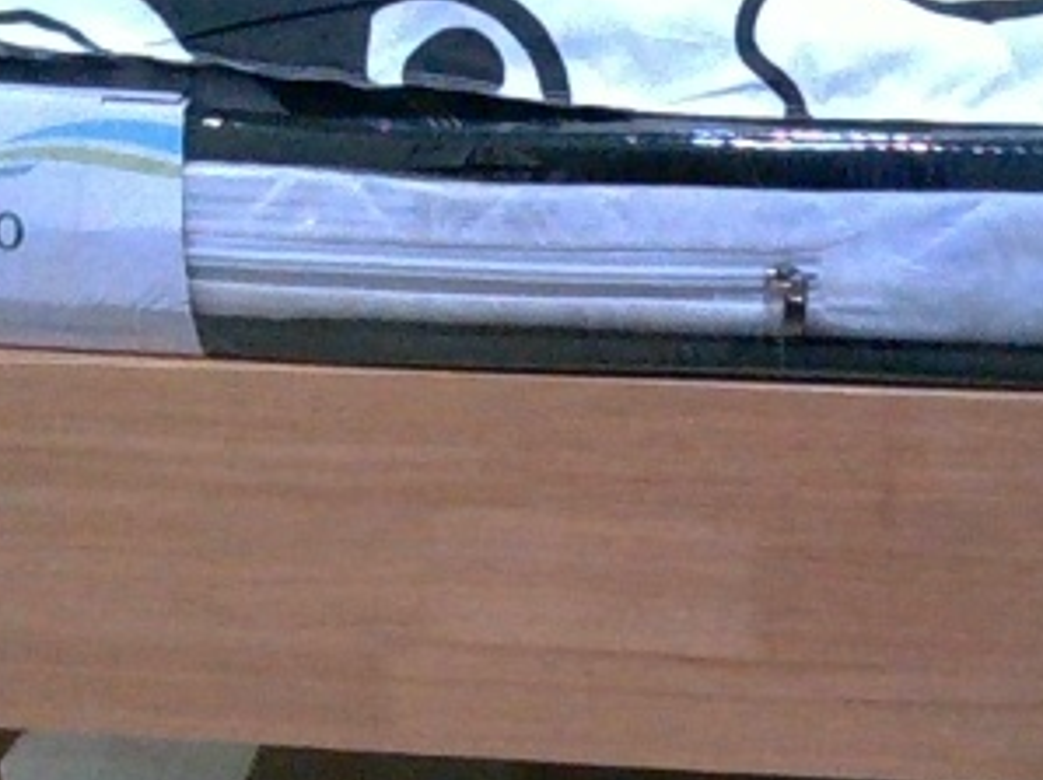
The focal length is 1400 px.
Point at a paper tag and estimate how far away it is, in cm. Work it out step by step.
Location: (12, 204)
Edges: (15, 345), (27, 90)
Apparent size = √((27 − 15)² + (345 − 90)²) = 255 px
Actual size ≈ 8.3 cm
Distance from the camera = focal length × actual size / apparent size = 1400 × 8.3 / 255 = 45.6 cm
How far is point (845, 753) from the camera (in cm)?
53.4
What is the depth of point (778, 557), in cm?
49.2
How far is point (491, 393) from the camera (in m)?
0.466
